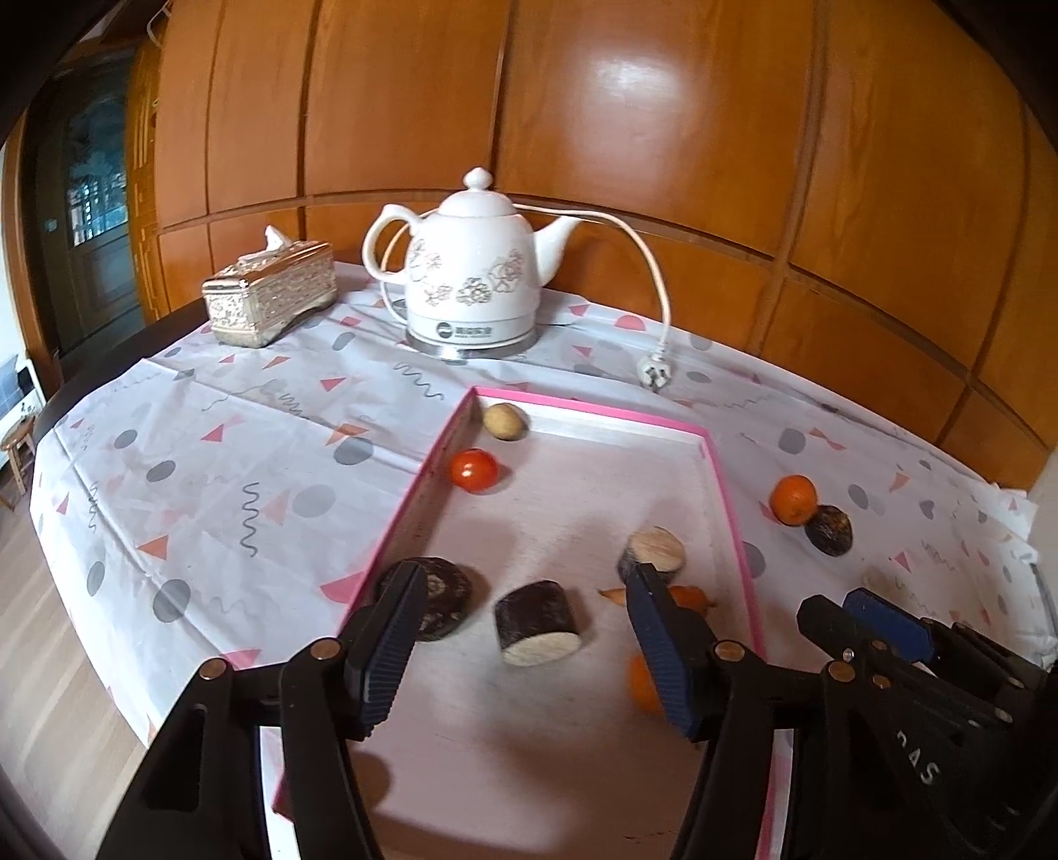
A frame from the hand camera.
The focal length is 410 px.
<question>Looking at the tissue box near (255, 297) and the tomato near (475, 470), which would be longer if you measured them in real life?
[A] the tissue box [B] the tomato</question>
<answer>A</answer>
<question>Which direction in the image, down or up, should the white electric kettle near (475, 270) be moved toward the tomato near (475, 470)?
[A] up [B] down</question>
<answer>B</answer>
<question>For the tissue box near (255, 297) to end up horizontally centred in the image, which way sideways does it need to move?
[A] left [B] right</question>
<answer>B</answer>
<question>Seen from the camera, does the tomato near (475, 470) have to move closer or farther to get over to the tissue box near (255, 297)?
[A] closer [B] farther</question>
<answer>B</answer>
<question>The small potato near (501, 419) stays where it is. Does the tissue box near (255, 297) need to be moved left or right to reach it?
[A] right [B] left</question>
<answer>A</answer>
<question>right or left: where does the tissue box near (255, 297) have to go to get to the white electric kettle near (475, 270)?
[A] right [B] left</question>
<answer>A</answer>
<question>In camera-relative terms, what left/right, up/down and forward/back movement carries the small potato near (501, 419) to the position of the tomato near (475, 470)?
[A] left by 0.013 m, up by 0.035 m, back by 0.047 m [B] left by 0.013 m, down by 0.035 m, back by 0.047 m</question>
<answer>B</answer>
